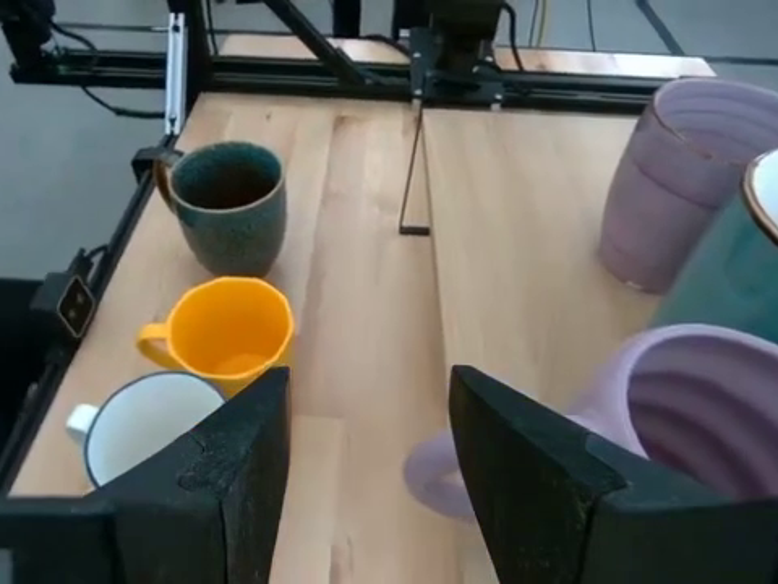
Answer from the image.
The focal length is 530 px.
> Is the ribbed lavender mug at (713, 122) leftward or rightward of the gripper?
right
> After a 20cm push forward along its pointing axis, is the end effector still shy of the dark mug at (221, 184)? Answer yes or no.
Yes
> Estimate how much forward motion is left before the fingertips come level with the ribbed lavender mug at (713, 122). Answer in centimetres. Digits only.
21.4
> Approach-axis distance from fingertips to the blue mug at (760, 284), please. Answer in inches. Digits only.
3.5
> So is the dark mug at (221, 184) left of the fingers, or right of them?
left
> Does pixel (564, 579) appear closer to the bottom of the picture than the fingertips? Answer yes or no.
Yes
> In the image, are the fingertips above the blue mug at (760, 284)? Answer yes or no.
No
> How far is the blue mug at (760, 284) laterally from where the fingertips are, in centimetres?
right 15.2
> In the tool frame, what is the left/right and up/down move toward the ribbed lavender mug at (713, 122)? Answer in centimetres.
right 20.8, up 4.4
